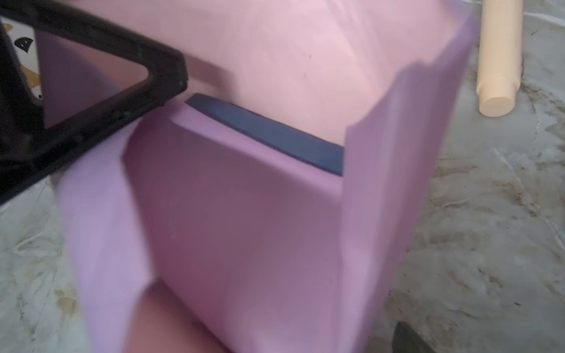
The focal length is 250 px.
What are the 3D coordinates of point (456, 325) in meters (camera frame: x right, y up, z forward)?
(0.116, -0.092, 0.158)

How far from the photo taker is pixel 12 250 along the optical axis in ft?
1.098

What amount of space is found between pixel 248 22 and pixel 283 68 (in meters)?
0.022

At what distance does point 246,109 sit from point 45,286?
1.055ft

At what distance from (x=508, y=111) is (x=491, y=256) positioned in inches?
4.83

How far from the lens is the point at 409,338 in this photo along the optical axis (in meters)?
0.078

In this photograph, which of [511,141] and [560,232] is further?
[511,141]

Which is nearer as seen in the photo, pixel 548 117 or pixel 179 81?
pixel 179 81

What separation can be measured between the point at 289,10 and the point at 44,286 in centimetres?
36.6

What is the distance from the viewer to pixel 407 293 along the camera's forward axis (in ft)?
0.579

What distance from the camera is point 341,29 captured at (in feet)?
0.289

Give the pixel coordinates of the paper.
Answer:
(244,222)

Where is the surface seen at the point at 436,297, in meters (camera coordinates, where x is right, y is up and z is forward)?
(0.108, -0.080, 0.169)

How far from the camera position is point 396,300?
176 millimetres

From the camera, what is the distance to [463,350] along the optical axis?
151 mm

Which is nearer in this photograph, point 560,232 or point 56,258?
point 560,232

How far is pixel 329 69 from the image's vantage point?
0.320 ft

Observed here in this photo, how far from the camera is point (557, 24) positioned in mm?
257
